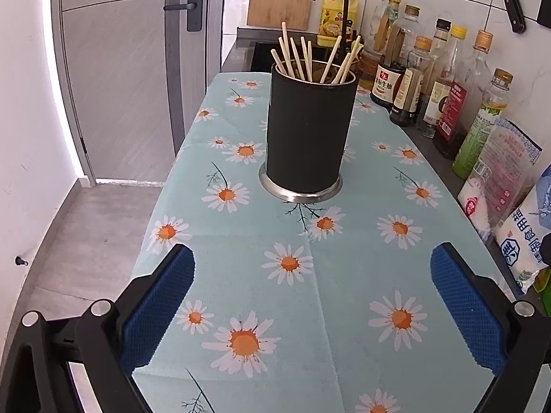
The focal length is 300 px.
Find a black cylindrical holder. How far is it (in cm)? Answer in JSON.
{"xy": [308, 115], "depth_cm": 32.7}
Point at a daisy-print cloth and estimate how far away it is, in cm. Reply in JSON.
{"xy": [314, 342], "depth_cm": 23.5}
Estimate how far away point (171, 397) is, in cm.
16.5
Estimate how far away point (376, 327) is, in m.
0.26
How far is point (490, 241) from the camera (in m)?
0.36
